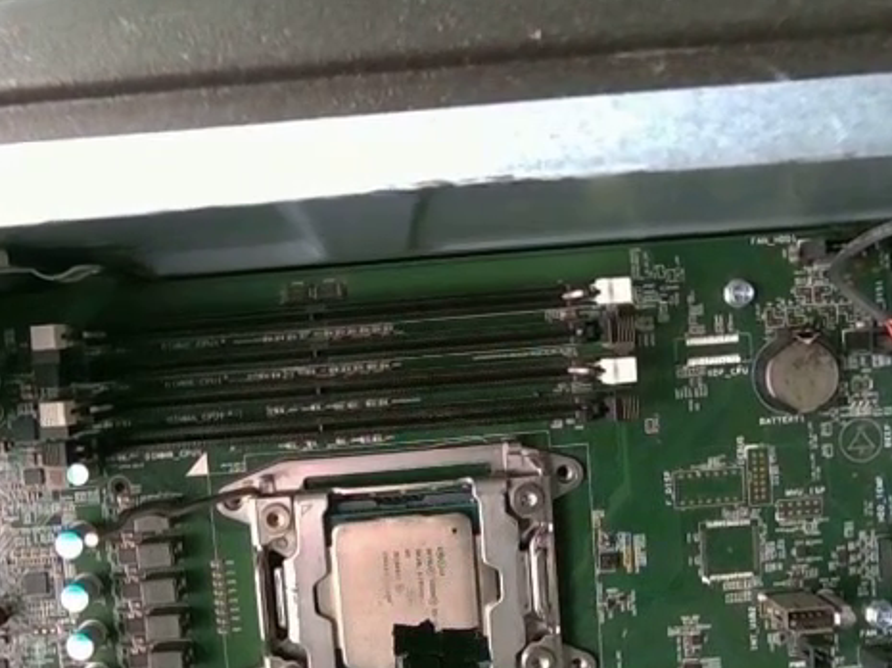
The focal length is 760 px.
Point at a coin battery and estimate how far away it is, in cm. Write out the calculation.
Pixel: (798, 373)
Opposite edges: (752, 370), (841, 370)
Apparent size = 841 - 752 = 89 px
Physical size: about 2.3 cm
Distance = focal length * physical size / apparent size = 760 * 2.3 / 89 = 19.6 cm
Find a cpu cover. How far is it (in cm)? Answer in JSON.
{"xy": [279, 559], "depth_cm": 21.2}
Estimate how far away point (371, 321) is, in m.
0.210
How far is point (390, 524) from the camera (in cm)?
20.6
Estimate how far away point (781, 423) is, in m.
0.213
